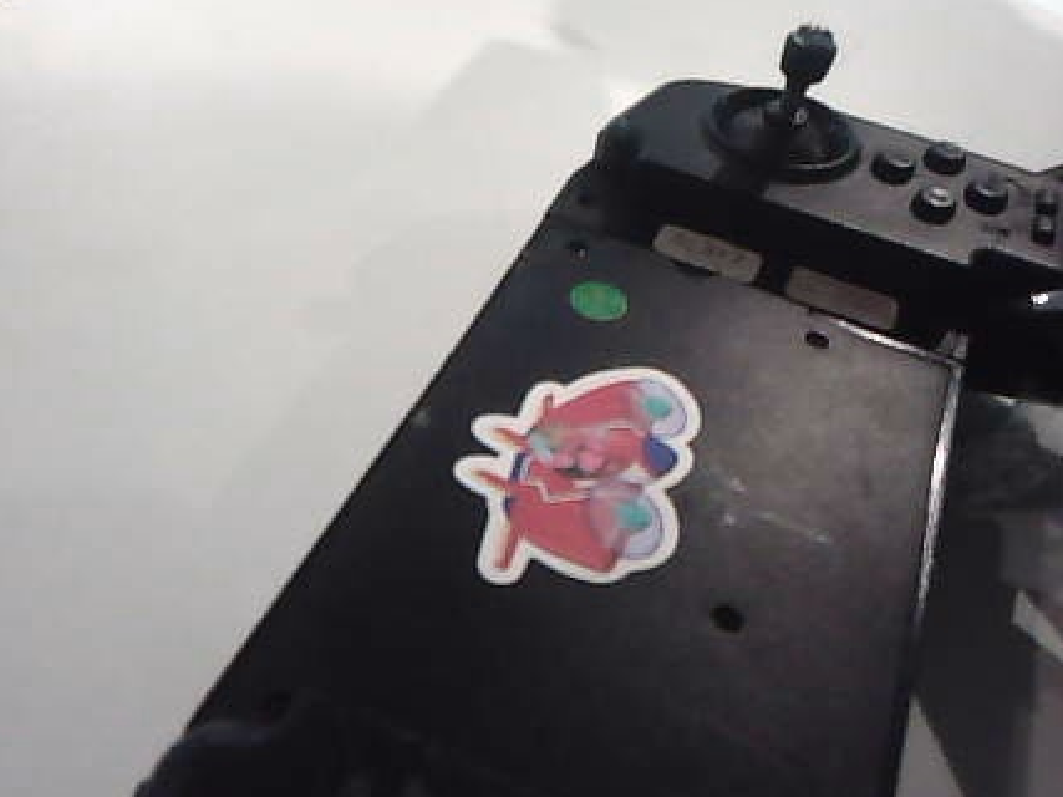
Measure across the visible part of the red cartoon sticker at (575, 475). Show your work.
Physical span ~ 3.5 cm
Opposite edges: (459, 479), (685, 473)
Span in pixels = sqrt((685 - 459)**2 + (479 - 473)**2) = 226 px
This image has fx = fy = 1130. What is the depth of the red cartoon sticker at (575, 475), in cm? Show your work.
Depth = focal length * physical span / span in pixels = 1130 * 3.5 / 226 = 17.5 cm
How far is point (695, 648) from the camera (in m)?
0.15
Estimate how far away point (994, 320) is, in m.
0.21
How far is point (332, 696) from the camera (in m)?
0.13
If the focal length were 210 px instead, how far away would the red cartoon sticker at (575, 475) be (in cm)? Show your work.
Depth = focal length * physical span / span in pixels = 210 * 3.5 / 226 = 3.3 cm
